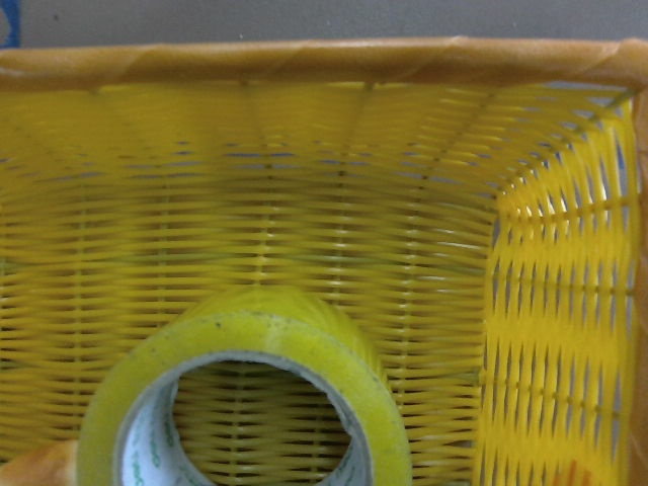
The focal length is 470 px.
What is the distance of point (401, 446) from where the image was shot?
0.150m

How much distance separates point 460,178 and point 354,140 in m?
0.048

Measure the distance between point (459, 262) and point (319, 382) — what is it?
8.3cm

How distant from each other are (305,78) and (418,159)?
0.062 meters

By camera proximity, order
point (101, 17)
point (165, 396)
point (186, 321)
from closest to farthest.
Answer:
point (186, 321), point (165, 396), point (101, 17)

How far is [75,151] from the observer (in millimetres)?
175

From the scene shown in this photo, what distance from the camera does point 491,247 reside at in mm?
194

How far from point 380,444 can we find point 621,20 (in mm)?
201

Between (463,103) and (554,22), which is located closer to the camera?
(463,103)

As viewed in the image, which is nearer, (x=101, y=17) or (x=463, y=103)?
(x=463, y=103)

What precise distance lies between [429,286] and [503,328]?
0.110 ft

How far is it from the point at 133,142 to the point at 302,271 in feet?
0.268

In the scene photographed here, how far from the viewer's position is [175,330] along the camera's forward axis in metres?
0.146

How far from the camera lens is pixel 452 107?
15.3 centimetres

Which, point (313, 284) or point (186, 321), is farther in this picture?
point (313, 284)

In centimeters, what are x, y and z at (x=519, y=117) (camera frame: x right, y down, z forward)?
(6.4, -4.1, 15.5)

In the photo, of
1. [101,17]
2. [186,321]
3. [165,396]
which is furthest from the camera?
[101,17]

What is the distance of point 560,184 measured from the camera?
6.58 inches

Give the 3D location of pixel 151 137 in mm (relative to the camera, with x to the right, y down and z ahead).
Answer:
(-63, -38, 169)

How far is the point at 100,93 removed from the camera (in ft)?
0.469

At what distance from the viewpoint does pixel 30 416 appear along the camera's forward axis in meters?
0.197

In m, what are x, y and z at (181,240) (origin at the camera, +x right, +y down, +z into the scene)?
(-0.060, 0.000, 0.197)

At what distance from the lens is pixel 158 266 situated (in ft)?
0.642
